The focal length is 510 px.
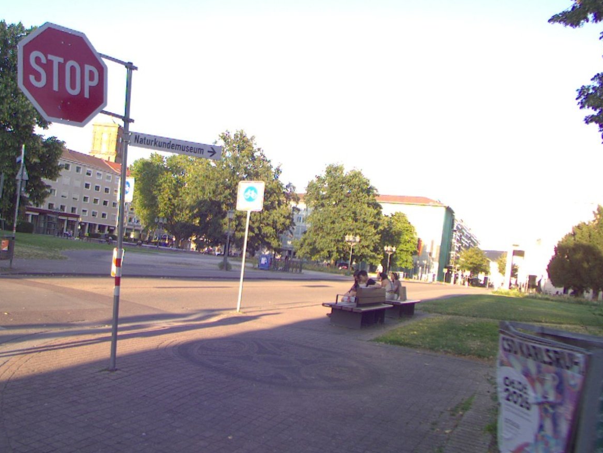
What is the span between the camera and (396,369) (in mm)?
7432

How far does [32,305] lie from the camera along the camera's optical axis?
901 centimetres

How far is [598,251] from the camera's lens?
80062 millimetres

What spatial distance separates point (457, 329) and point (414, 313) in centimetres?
492

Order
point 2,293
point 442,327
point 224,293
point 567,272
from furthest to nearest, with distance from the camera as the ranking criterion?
point 567,272 → point 224,293 → point 442,327 → point 2,293

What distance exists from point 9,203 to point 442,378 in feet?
63.8

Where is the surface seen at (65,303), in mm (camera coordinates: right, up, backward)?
(-4724, -1479, -9688)

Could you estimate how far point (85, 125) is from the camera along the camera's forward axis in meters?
4.90

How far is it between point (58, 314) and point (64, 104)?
17.0ft

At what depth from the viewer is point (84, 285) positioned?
13.2 m

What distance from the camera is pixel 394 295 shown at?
15.7 m

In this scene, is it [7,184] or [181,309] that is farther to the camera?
[7,184]

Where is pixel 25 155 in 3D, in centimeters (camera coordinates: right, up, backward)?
(-1091, 272, -1924)

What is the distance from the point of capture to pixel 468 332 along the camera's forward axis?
11509 millimetres

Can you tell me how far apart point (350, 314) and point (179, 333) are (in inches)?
173

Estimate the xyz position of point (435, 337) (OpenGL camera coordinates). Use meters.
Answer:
(2.60, -2.12, -10.45)

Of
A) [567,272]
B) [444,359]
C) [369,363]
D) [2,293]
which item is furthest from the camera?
[567,272]

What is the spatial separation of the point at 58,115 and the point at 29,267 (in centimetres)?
1318

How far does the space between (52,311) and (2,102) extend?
47.3 ft

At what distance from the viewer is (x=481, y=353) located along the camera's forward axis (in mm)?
8968

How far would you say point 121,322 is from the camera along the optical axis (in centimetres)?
900

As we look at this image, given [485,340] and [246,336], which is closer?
[246,336]

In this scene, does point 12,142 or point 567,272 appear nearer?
point 12,142
